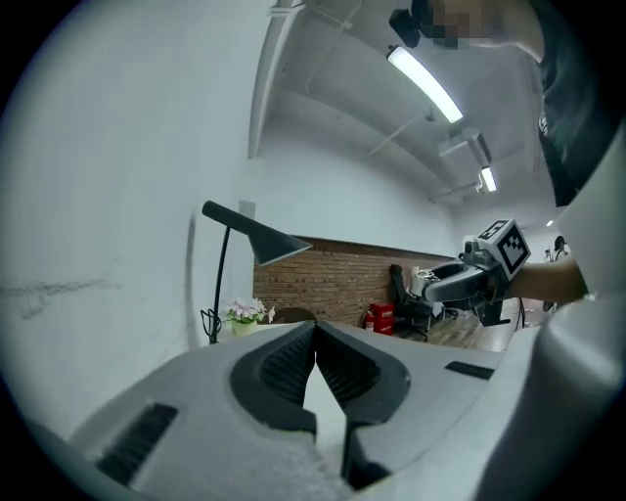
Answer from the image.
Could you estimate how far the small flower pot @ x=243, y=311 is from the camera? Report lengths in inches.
20.6 in
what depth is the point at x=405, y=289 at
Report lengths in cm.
255.3 cm
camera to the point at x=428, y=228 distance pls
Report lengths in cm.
291.0 cm
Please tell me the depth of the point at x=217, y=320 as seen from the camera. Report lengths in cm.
33.6 cm
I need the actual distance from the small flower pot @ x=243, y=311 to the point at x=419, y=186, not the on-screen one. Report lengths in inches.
162.7 in
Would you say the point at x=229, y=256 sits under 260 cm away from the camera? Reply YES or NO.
YES
